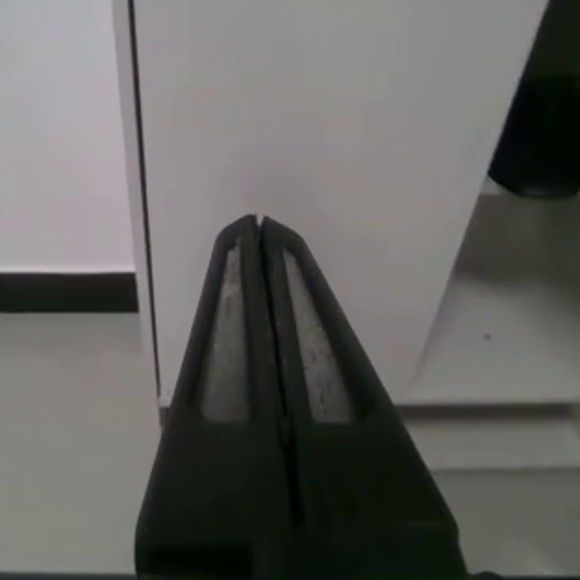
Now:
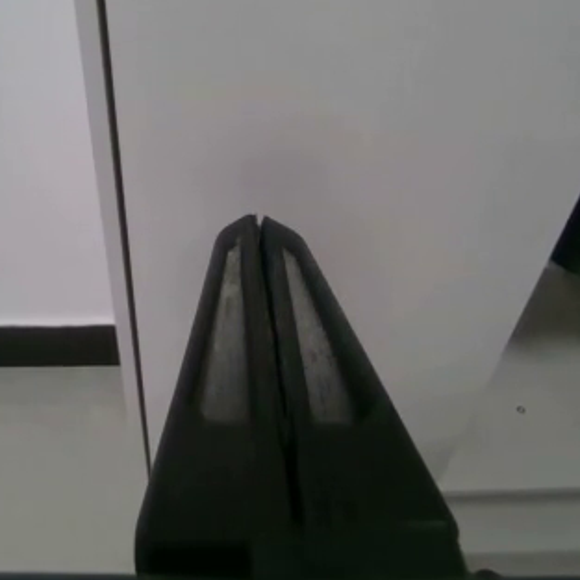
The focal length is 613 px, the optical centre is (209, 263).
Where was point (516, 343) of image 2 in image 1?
[485, 282]
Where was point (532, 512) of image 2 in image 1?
[499, 432]
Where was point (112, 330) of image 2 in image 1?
[132, 279]
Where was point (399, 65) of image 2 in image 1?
[361, 1]
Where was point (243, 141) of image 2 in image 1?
[243, 62]
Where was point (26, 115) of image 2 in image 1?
[54, 74]
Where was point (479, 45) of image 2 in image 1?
out of view
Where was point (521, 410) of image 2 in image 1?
[487, 335]
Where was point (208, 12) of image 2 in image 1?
out of view
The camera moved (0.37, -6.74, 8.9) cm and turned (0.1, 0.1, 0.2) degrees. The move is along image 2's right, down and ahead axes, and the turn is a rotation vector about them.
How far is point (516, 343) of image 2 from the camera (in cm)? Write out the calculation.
In image 1: (485, 282)
Lens distortion: small
With the camera's turn undone = (485, 282) rotated by (-0.1, -0.1, -0.2) degrees = (484, 282)
Parallax in y = 282 − 343 = -61 px
Pixels from centre = 282 − 263 = 19 px
Depth = (focal length × move down − pixels from centre × move ahead) ÷ parallax = (613 × (-6.74) − 19 × 8.9) ÷ (-61) = (-4131.62 − 169.1) ÷ (-61) = -4300.72 ÷ (-61) = 70.5 cm
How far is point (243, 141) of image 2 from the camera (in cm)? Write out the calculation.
In image 1: (243, 62)
Lens distortion: small
With the camera's turn undone = (243, 62) rotated by (-0.1, -0.1, -0.2) degrees = (241, 63)
Parallax in y = 63 − 141 = -78 px
Pixels from centre = 63 − 263 = -200 px
Depth = (focal length × move down − pixels from centre × move ahead) ÷ parallax = (613 × (-6.74) − (-200) × 8.9) ÷ (-78) = (-4131.62 − (-1780)) ÷ (-78) = -2351.62 ÷ (-78) = 30.1 cm
